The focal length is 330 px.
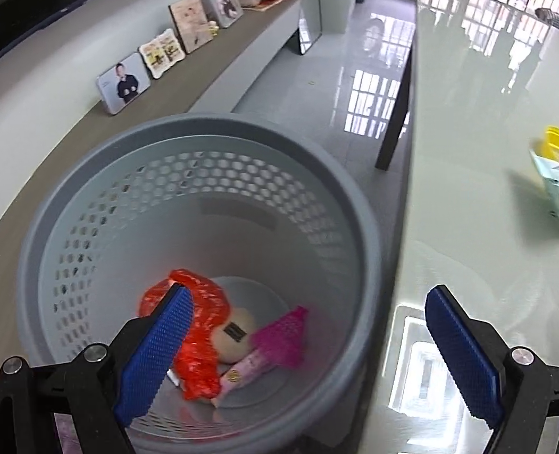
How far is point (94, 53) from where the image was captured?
0.710 meters

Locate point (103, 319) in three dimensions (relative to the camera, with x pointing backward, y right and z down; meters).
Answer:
(-0.276, -0.171, 0.092)

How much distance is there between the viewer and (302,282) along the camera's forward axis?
1.095 feet

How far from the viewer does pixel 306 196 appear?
0.884 ft

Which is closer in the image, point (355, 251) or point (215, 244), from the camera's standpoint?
point (355, 251)

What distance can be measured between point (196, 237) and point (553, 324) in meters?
0.344

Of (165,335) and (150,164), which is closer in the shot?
(165,335)

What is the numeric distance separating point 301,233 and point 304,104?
126.1cm

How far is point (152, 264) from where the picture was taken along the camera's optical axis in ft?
1.130

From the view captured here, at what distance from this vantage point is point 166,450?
0.129 metres

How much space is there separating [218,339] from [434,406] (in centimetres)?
28.5

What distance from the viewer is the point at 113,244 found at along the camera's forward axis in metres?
0.292

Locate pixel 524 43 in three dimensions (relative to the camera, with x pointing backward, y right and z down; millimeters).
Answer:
(-411, 456, -338)

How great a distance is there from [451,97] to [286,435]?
1.005 feet

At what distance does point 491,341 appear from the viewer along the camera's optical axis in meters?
0.072

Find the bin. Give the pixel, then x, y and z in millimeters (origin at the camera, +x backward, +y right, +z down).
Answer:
(256, 225), at (-350, -25, -2)

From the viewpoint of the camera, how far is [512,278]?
6.26 inches

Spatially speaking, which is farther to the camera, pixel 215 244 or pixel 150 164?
pixel 215 244
